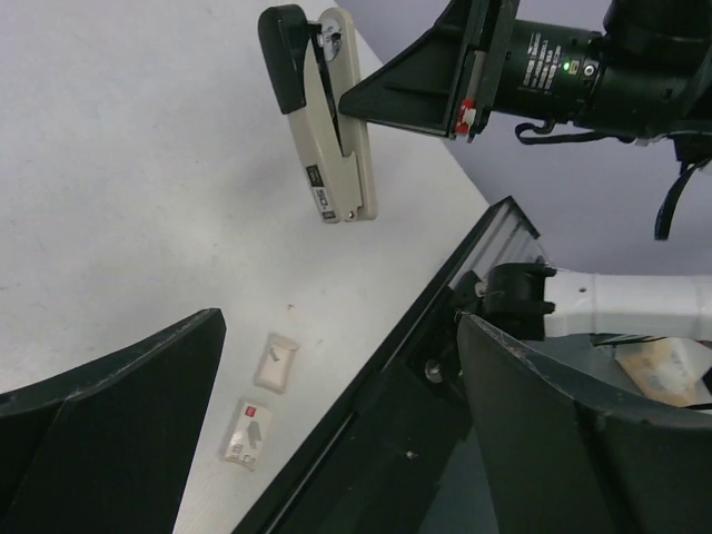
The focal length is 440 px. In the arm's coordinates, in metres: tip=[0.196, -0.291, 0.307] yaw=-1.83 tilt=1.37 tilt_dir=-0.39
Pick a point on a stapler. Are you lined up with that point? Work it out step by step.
Stapler: pixel (309, 56)
Spot straight below the gripper: (161, 414)
Gap right in the image ≈ 0.007 m
Gap up in the image ≈ 0.203 m
Image right, in the arm's axes = (cos(yaw), sin(yaw)) = (cos(-1.83), sin(-1.83)) = (-0.256, -0.967)
Image up, in the arm's axes = (-sin(yaw), cos(yaw)) = (0.967, -0.256)
Move = gap right · image right + gap up · image up = 0.007 · (-0.256, -0.967) + 0.203 · (0.967, -0.256) = (0.195, -0.059) m
New position = tip + move = (0.196, -0.291) + (0.195, -0.059) = (0.391, -0.350) m
Distance to move = √(0.195² + (-0.059)²) = 0.204 m
Lined up (within 0.02 m)? 0.204 ≥ 0.02, so no
